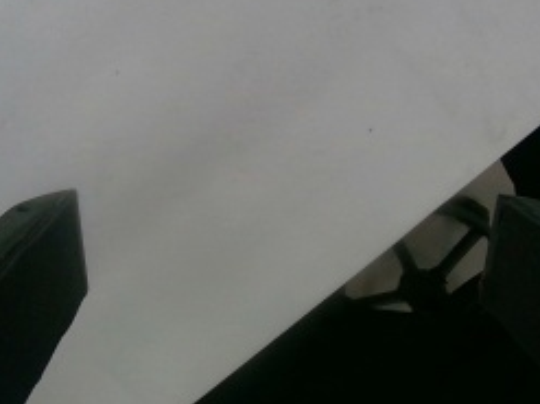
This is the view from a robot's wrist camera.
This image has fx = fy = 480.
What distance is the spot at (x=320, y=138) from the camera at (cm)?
Roughly 23.2 centimetres.
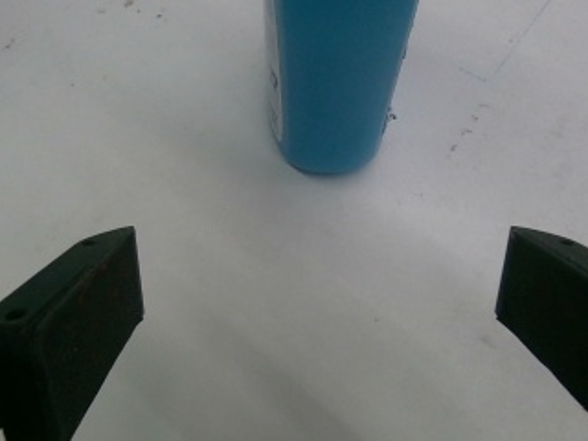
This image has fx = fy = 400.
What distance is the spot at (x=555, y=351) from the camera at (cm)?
Roughly 8.1 centimetres.
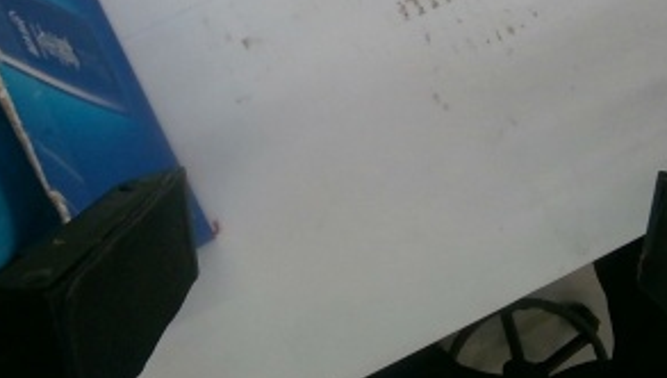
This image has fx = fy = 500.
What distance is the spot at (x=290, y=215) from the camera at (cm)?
Roughly 36.4 centimetres.
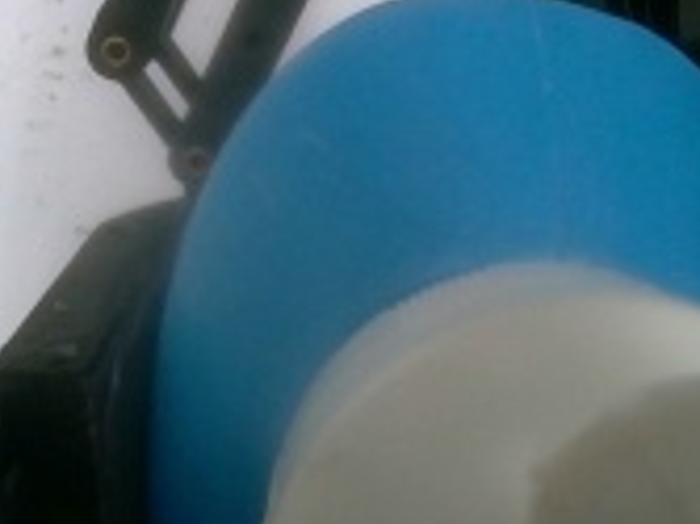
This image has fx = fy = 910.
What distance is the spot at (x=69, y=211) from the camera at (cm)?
Roughly 38.8 centimetres.
